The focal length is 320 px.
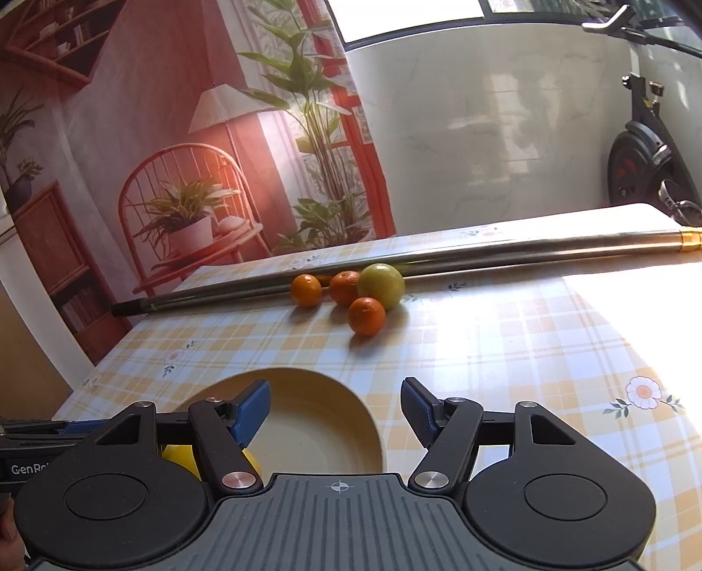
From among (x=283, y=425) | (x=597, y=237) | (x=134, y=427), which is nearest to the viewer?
(x=134, y=427)

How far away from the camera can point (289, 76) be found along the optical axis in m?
0.878

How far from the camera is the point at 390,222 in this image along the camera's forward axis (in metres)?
1.244

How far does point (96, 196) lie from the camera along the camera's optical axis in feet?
2.430

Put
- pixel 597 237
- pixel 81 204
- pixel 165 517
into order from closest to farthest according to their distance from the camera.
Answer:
pixel 165 517
pixel 597 237
pixel 81 204

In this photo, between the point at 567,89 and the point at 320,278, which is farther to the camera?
the point at 567,89

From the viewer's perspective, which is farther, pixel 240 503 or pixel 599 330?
pixel 599 330

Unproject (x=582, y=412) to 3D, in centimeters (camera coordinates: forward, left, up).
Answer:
(16.2, -16.1, -6.8)

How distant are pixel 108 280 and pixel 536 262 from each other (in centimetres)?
106.6

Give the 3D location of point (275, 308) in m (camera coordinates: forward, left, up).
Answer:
(0.411, 0.077, 0.000)

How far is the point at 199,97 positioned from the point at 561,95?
4.453 feet

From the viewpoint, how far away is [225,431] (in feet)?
0.258

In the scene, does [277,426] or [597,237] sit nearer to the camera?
[277,426]

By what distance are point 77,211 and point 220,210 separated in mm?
469

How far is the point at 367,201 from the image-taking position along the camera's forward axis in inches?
45.92

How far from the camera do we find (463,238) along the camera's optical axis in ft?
1.390

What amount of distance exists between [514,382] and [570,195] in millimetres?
1394

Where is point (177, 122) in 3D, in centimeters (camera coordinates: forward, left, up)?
(78.0, 47.0, 54.8)

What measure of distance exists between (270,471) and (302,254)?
0.402m

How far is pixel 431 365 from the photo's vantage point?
252mm

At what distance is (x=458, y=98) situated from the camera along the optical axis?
1060mm

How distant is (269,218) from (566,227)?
34.52 inches

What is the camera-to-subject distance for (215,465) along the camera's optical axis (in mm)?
61
